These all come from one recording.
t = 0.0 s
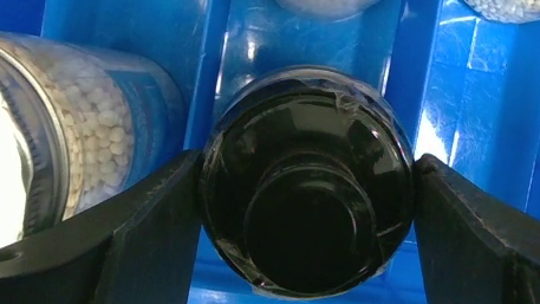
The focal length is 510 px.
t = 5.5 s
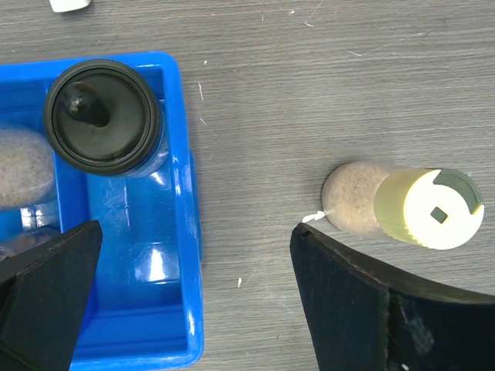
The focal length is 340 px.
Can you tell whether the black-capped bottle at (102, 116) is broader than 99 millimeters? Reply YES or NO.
NO
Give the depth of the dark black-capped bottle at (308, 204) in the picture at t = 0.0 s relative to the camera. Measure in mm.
roughly 104 millimeters
